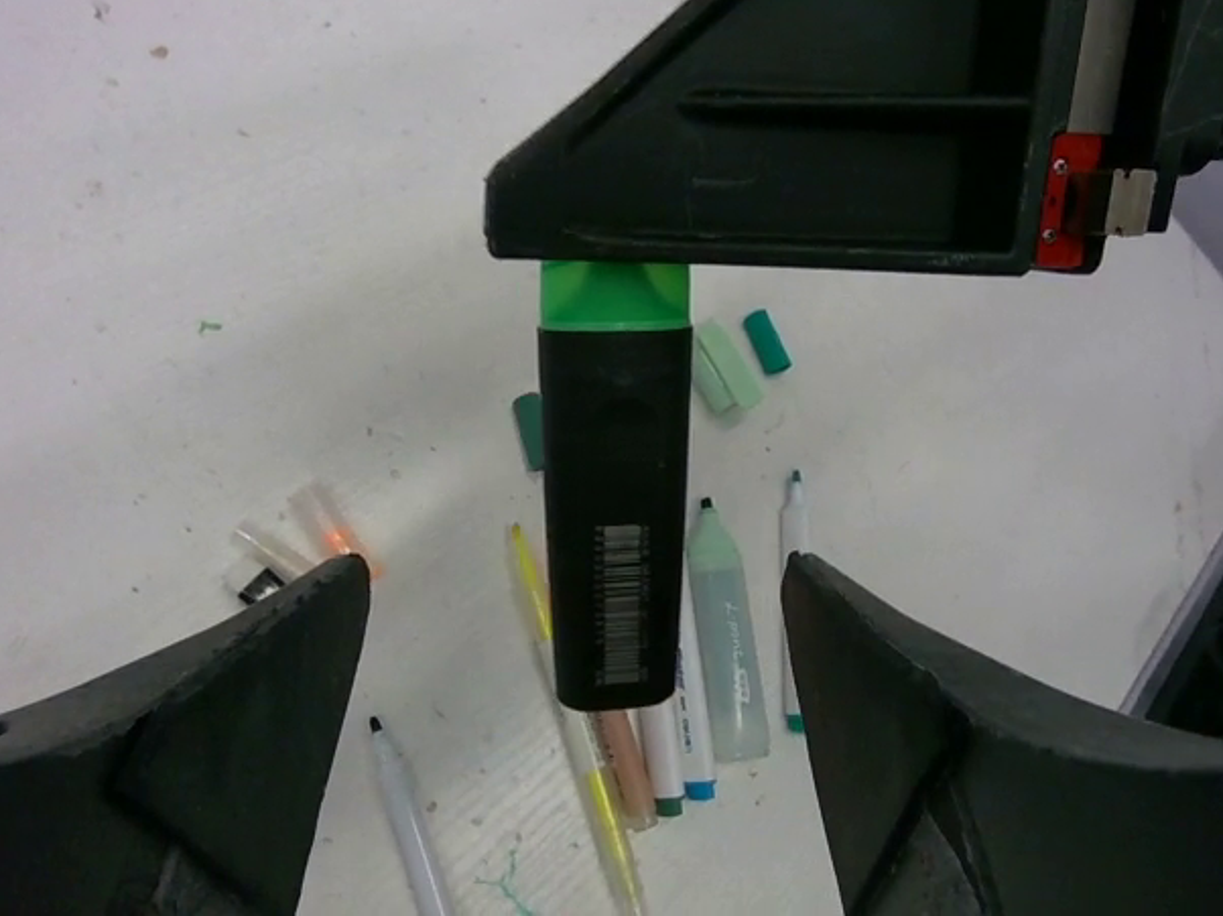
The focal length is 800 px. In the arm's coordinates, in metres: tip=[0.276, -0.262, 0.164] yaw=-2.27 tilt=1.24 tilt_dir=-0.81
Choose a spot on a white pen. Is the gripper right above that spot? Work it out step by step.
White pen: pixel (399, 793)
Going straight down, the gripper lands at: (586, 565)
Gap right in the picture ≈ -0.018 m
Gap up in the picture ≈ -0.045 m
Picture right, in the arm's axes = (cos(yaw), sin(yaw)) = (cos(-2.27), sin(-2.27)) = (-0.644, -0.765)
Picture up, in the arm's axes = (-sin(yaw), cos(yaw)) = (0.765, -0.644)
Move = gap right × picture right + gap up × picture up = -0.018 × (-0.644, -0.765) + (-0.045) × (0.765, -0.644) = (-0.023, 0.043) m
Target = tip + move = (0.276, -0.262) + (-0.023, 0.043) = (0.253, -0.219) m
Distance to move = √((-0.023)² + 0.043²) = 0.049 m
Lined up (within 0.02 m)? 0.049 ≥ 0.02, so no
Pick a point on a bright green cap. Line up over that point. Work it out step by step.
Bright green cap: pixel (584, 295)
Going straight down, the gripper lands at: (586, 565)
Gap right in the picture ≈ -0.012 m
Gap up in the picture ≈ 0.036 m
Picture right, in the arm's axes = (cos(yaw), sin(yaw)) = (cos(-2.27), sin(-2.27)) = (-0.644, -0.765)
Picture up, in the arm's axes = (-sin(yaw), cos(yaw)) = (0.765, -0.644)
Move = gap right × picture right + gap up × picture up = -0.012 × (-0.644, -0.765) + 0.036 × (0.765, -0.644) = (0.035, -0.014) m
Target = tip + move = (0.276, -0.262) + (0.035, -0.014) = (0.311, -0.276) m
Distance to move = √(0.035² + (-0.014)²) = 0.038 m
Lined up to begin with (within 0.02 m)? 0.038 ≥ 0.02, so no
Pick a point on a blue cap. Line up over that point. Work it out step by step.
Blue cap: pixel (695, 789)
Going straight down, the gripper lands at: (586, 565)
Gap right in the picture ≈ 0.088 m
Gap up in the picture ≈ -0.045 m
Picture right, in the arm's axes = (cos(yaw), sin(yaw)) = (cos(-2.27), sin(-2.27)) = (-0.644, -0.765)
Picture up, in the arm's axes = (-sin(yaw), cos(yaw)) = (0.765, -0.644)
Move = gap right × picture right + gap up × picture up = 0.088 × (-0.644, -0.765) + (-0.045) × (0.765, -0.644) = (-0.091, -0.038) m
Target = tip + move = (0.276, -0.262) + (-0.091, -0.038) = (0.185, -0.300) m
Distance to move = √((-0.091)² + (-0.038)²) = 0.099 m
Lined up to begin with (within 0.02 m)? 0.099 ≥ 0.02, so no
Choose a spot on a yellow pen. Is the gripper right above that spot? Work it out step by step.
Yellow pen: pixel (588, 762)
Going straight down, the gripper lands at: (586, 565)
Gap right in the picture ≈ 0.047 m
Gap up in the picture ≈ -0.035 m
Picture right, in the arm's axes = (cos(yaw), sin(yaw)) = (cos(-2.27), sin(-2.27)) = (-0.644, -0.765)
Picture up, in the arm's axes = (-sin(yaw), cos(yaw)) = (0.765, -0.644)
Move = gap right × picture right + gap up × picture up = 0.047 × (-0.644, -0.765) + (-0.035) × (0.765, -0.644) = (-0.057, -0.013) m
Target = tip + move = (0.276, -0.262) + (-0.057, -0.013) = (0.219, -0.275) m
Distance to move = √((-0.057)² + (-0.013)²) = 0.058 m
Lined up (within 0.02 m)? 0.058 ≥ 0.02, so no
